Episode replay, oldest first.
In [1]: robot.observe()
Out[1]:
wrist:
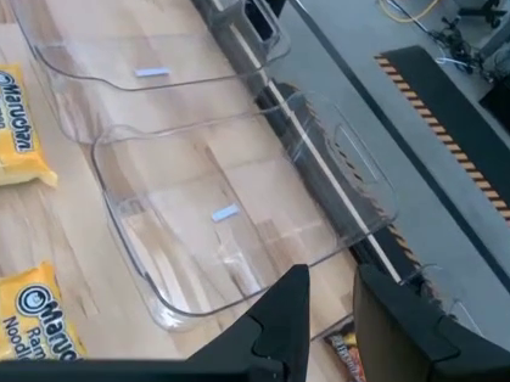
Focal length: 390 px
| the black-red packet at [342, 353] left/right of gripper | right |
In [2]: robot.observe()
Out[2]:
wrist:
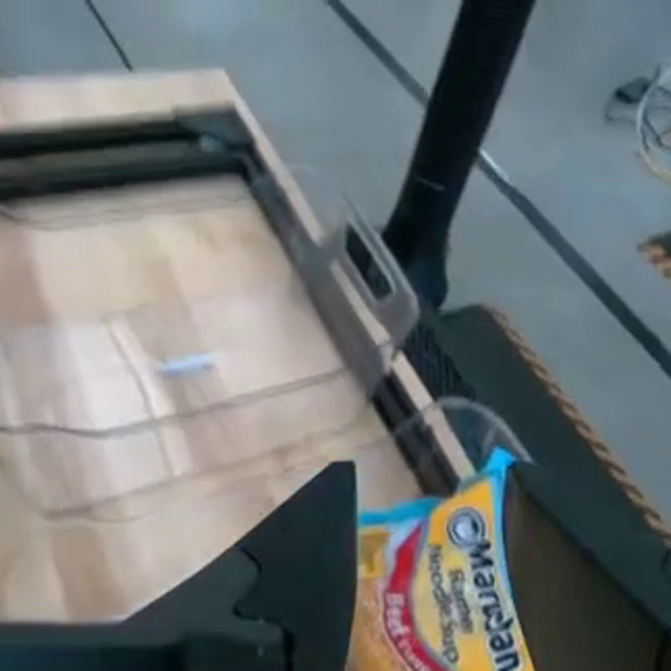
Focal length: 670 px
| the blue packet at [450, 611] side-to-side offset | right by 23 mm |
